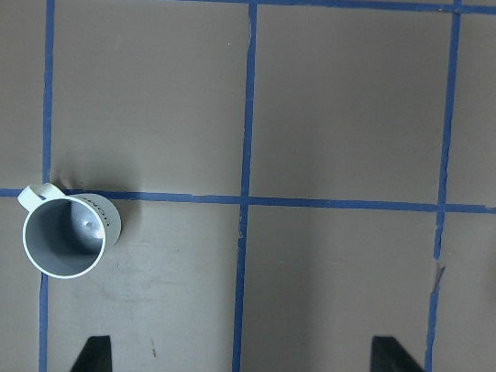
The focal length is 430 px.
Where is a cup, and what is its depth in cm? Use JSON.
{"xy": [69, 229], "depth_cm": 52.6}
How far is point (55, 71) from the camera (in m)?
0.514
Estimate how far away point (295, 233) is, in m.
0.525
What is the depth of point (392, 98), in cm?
51.4
